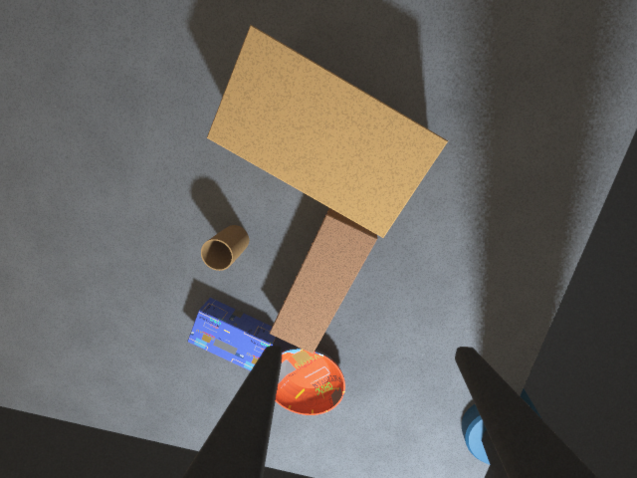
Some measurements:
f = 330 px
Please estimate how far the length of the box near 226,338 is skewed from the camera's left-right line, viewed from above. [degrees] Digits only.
25
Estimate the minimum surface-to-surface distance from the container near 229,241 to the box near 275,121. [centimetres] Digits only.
9
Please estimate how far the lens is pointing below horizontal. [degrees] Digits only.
69
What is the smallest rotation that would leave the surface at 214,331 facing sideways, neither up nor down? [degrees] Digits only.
90
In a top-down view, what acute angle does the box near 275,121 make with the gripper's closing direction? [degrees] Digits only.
29
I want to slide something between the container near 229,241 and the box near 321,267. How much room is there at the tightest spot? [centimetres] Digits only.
6
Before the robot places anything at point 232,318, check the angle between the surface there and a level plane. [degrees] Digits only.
90
